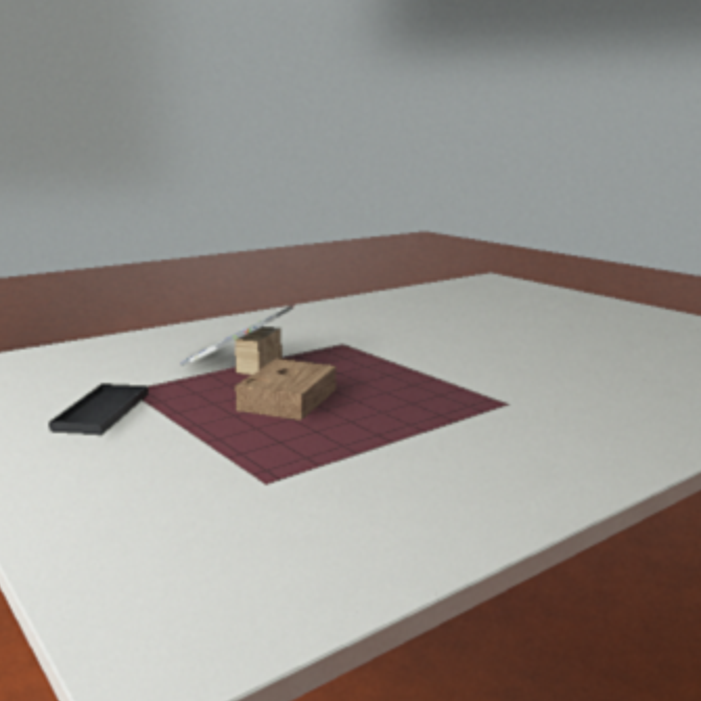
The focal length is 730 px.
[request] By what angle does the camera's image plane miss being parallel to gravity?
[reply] 17 deg
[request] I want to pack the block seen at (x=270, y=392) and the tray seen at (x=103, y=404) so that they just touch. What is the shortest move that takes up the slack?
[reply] 5.9 inches
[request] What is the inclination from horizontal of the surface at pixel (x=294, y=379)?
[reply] 2 deg
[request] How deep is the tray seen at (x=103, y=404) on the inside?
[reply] 0.5 inches
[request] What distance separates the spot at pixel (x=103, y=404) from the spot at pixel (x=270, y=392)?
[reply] 9.8 inches
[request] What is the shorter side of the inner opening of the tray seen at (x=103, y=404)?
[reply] 2.7 inches
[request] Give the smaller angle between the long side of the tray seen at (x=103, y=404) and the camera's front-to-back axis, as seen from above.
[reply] 8 deg
